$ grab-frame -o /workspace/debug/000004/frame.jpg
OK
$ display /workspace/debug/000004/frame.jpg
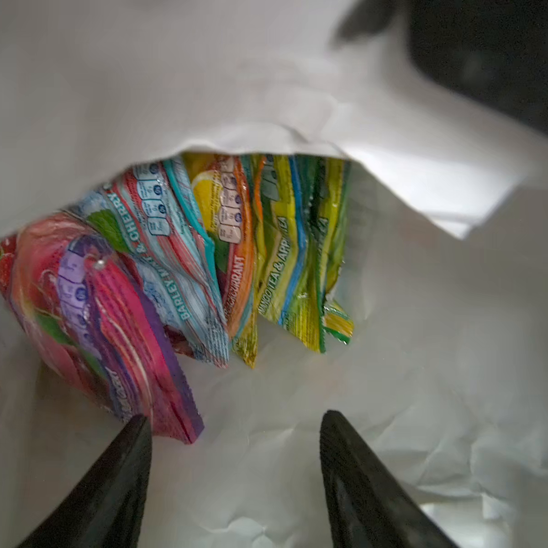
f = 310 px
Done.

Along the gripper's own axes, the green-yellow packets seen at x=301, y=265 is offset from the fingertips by 4.2cm to the right, 0.1cm up and 10.3cm forward.
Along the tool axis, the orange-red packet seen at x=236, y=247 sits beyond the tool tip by 9.3cm.
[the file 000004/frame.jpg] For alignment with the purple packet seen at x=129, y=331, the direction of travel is left.
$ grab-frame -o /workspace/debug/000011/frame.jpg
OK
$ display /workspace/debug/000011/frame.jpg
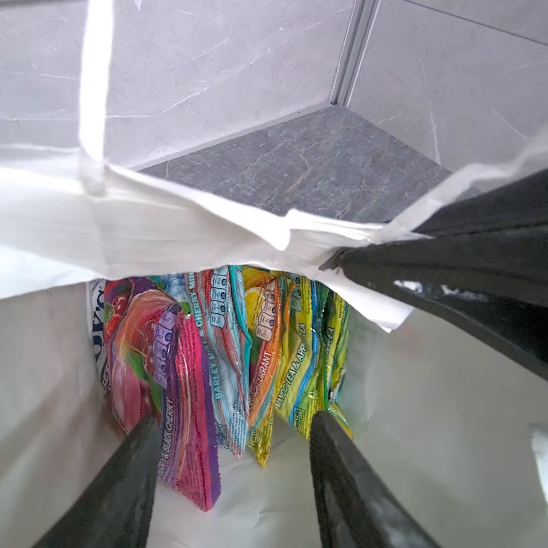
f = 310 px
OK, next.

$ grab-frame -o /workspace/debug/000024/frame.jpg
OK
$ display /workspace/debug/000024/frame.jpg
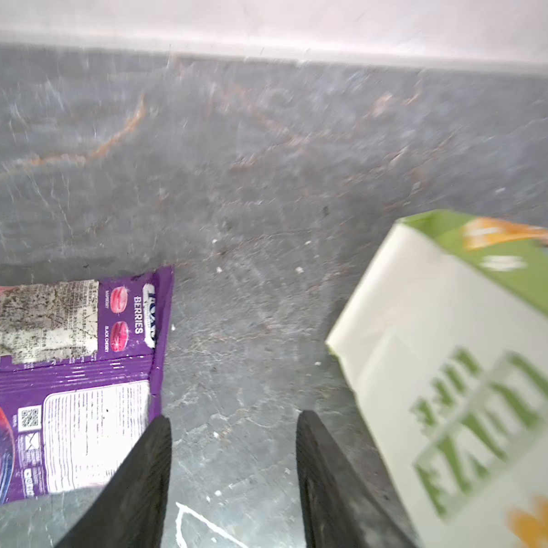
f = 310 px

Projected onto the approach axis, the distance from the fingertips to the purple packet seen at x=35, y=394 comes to 6.8cm.
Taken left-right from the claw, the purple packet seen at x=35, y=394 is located 11.6cm to the left.
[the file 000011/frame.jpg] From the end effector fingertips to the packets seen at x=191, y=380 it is 7.9cm.
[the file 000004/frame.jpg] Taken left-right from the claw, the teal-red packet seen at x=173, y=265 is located 3.2cm to the left.
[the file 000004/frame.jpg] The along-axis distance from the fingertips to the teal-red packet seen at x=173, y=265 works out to 8.5cm.
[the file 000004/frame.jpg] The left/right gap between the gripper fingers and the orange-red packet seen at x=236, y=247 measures 0.3cm to the right.
